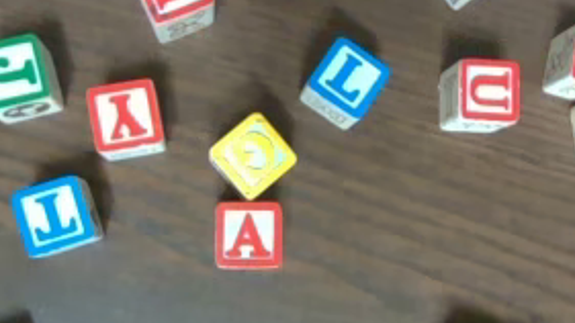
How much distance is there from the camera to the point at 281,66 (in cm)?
34.4

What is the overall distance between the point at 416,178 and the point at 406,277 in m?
0.051

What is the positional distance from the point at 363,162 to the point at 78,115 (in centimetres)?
14.4

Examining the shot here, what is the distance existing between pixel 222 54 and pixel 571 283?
21.9 centimetres

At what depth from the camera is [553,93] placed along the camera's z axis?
1.177 ft

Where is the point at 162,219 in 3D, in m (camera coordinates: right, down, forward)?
(-0.062, 0.029, 0.328)

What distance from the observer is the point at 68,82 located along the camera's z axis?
1.084 feet

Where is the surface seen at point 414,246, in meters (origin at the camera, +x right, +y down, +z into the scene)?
(0.065, 0.044, 0.342)

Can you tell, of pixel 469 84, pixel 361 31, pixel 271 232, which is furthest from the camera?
pixel 361 31

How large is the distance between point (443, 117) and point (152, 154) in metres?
0.149

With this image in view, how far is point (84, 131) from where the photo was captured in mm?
328

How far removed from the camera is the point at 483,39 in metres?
0.359

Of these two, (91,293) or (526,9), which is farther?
(526,9)

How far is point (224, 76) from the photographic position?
1.116 ft

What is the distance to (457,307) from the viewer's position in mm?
341

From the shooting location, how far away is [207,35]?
34.2 centimetres

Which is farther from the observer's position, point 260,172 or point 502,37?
point 502,37

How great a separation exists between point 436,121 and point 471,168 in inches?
1.21

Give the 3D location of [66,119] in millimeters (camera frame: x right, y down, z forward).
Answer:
(-109, -20, 328)

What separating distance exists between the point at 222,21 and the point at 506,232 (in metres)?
0.184

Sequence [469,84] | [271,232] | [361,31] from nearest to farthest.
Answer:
1. [271,232]
2. [469,84]
3. [361,31]

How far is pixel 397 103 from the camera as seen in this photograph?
35.0cm
